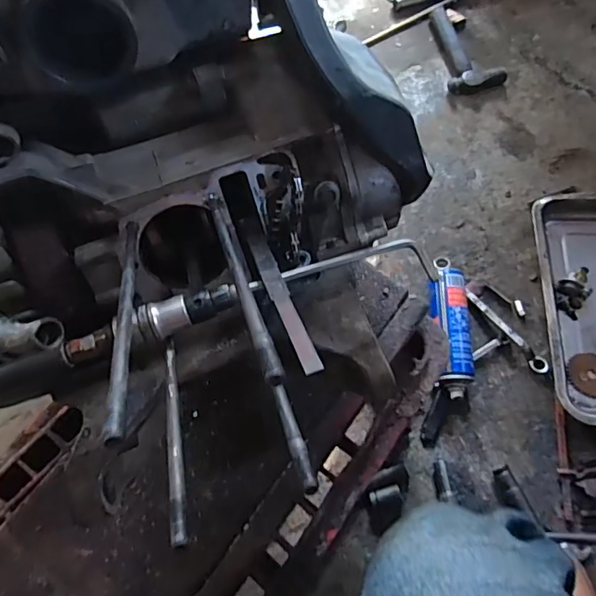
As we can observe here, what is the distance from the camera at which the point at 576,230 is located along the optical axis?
794 mm

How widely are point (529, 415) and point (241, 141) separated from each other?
0.588m

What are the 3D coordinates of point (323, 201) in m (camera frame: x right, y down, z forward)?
(0.017, -0.064, 0.313)

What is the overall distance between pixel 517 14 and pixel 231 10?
93.5cm

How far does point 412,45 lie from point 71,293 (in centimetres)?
87.1

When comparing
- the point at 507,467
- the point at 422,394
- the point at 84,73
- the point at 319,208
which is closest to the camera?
the point at 84,73

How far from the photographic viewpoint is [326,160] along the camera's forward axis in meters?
0.312

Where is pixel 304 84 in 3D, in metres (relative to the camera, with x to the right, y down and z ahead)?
(0.004, -0.136, 0.299)

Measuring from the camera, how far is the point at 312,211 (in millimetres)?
318

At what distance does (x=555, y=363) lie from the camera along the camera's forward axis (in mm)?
685

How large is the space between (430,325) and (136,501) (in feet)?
0.989

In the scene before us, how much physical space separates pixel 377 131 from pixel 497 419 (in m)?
0.549

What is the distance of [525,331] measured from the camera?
0.744 metres

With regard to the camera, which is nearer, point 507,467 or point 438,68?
point 507,467

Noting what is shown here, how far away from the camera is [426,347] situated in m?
0.487

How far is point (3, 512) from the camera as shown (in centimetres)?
45.6

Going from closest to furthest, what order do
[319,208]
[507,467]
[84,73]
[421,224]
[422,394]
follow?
[84,73] → [319,208] → [422,394] → [507,467] → [421,224]

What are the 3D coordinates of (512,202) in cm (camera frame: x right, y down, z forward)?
(36.4, -16.7, 81.6)

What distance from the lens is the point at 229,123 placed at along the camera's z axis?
327 millimetres

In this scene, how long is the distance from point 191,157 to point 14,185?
10.6cm

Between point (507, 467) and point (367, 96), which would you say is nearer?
point (367, 96)

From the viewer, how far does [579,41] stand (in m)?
0.905

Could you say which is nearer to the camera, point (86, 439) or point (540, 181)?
point (86, 439)
